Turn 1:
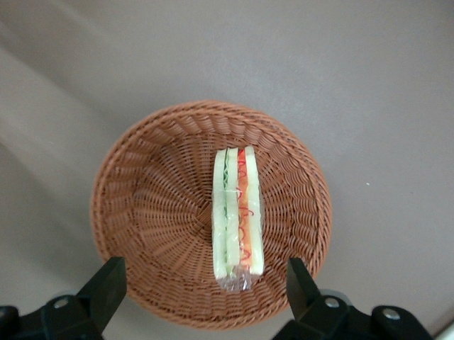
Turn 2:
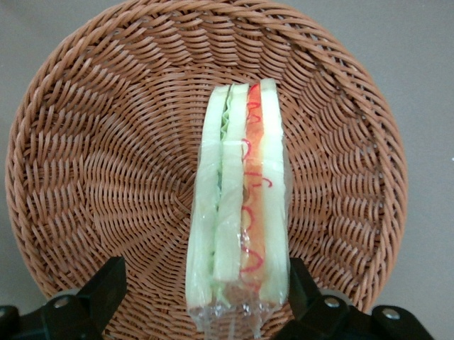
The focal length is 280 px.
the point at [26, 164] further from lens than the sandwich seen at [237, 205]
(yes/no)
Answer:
Yes.
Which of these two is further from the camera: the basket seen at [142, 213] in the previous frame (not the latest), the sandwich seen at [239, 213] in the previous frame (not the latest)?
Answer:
basket
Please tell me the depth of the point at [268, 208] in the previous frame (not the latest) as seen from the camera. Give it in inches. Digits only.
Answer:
14.1
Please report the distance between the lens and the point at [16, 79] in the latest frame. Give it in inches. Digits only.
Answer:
9.8
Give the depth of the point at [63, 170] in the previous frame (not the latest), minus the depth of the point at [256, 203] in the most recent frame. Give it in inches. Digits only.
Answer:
9.5
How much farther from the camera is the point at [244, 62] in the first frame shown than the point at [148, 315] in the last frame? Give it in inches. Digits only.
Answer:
3.8
